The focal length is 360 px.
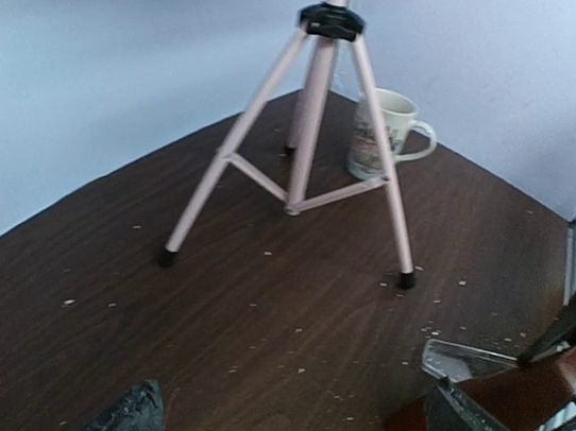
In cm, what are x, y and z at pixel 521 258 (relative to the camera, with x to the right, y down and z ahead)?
(38.8, 7.0, 50.6)

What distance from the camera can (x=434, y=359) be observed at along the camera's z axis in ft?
1.185

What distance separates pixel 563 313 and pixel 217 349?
0.318 metres

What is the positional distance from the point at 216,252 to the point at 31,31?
372mm

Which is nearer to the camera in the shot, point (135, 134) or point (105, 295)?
point (105, 295)

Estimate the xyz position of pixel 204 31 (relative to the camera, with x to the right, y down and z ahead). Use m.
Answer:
(-0.141, -0.311, 0.539)

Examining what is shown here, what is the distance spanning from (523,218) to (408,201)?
25.8 cm

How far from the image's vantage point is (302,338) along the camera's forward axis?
0.368 m

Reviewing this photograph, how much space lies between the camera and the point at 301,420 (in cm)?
30.0

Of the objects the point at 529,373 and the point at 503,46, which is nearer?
the point at 529,373

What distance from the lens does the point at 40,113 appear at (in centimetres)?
38.8

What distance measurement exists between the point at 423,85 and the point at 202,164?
54.6 centimetres

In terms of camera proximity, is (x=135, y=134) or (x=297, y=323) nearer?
(x=297, y=323)

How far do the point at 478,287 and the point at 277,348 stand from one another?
0.979 ft

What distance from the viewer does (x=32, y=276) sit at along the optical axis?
1.196 ft

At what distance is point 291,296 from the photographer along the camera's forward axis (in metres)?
0.406

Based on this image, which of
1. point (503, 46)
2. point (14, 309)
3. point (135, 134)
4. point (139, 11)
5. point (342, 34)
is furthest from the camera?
point (503, 46)

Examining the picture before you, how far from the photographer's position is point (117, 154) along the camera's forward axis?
528mm

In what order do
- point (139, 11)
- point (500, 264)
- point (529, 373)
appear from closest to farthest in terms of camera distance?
1. point (529, 373)
2. point (139, 11)
3. point (500, 264)

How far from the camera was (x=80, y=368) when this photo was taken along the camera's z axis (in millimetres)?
299

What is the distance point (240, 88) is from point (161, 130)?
196 millimetres

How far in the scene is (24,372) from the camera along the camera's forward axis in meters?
0.279

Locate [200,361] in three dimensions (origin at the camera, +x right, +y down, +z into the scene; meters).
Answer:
(-0.088, 0.147, 0.332)
